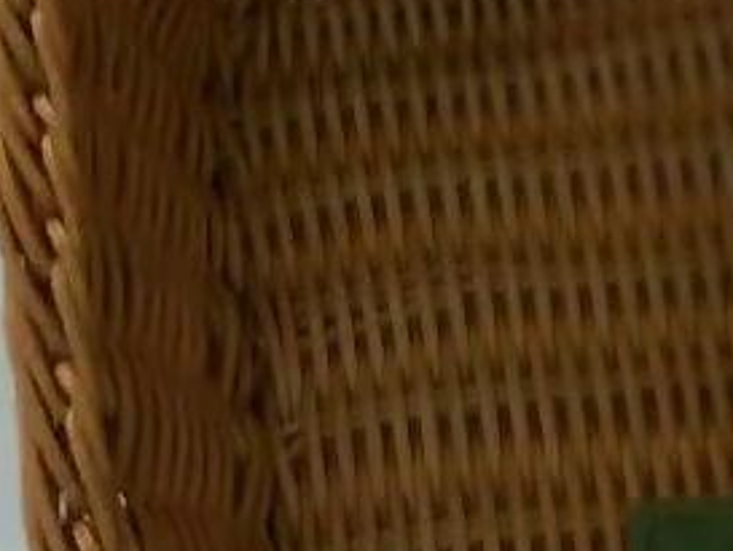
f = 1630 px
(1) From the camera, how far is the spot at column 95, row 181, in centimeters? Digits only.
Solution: 28.1
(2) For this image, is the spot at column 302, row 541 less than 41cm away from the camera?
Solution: Yes.
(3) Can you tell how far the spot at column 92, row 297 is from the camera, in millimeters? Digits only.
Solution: 262
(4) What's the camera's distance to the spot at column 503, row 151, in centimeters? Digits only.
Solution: 32.8
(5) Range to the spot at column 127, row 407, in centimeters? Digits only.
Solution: 26.0
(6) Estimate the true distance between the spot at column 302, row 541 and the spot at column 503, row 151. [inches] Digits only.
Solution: 3.5
